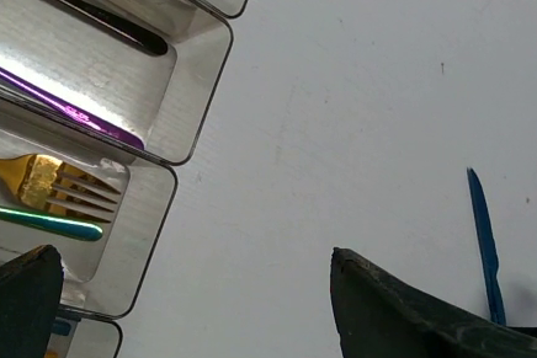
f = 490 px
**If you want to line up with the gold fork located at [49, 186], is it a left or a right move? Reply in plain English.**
Relative to the gripper, the gold fork located at [49, 186] is on the left.

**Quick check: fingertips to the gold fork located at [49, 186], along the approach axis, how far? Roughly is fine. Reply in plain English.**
The along-axis distance from the fingertips to the gold fork located at [49, 186] works out to 3in.

